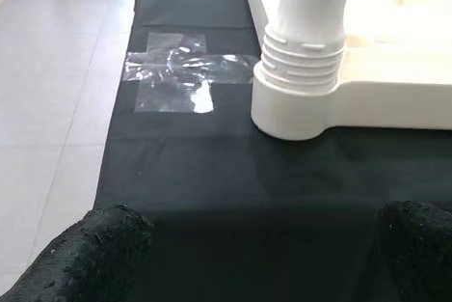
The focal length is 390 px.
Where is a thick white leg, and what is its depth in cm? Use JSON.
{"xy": [297, 71], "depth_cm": 24.4}
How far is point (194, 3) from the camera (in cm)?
48.7
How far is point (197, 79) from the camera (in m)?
0.333
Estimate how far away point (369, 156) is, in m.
0.263
